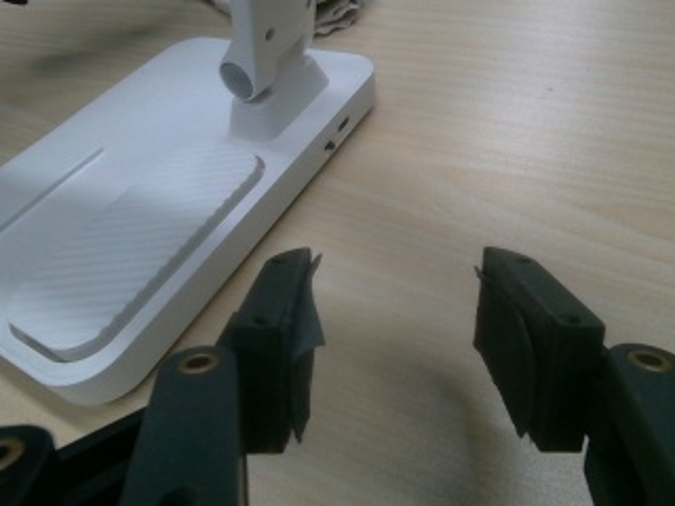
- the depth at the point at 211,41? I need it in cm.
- Roughly 23.9 centimeters
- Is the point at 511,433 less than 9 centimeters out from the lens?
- No
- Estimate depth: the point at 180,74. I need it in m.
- Roughly 0.220 meters
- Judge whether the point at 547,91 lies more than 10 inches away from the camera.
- No
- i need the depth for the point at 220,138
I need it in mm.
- Roughly 181 millimeters
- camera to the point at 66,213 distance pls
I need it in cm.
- Roughly 16.6 centimeters
